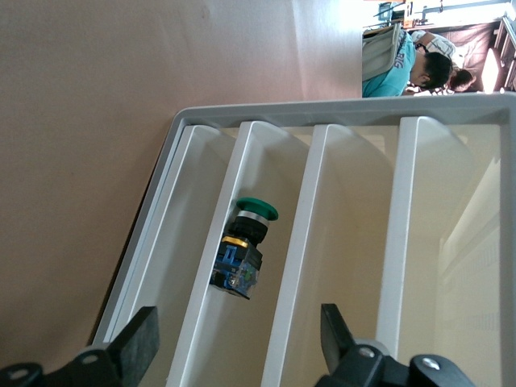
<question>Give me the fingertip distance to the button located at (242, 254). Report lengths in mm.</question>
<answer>About 82 mm.</answer>
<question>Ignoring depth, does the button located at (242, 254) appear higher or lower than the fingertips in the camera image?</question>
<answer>Higher.</answer>
